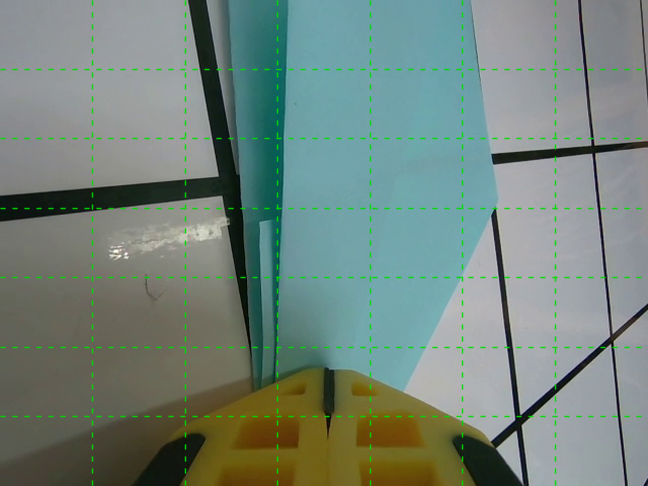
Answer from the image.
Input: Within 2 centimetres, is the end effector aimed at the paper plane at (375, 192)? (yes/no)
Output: no
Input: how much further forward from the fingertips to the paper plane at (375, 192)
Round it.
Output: Estimated 3 centimetres.
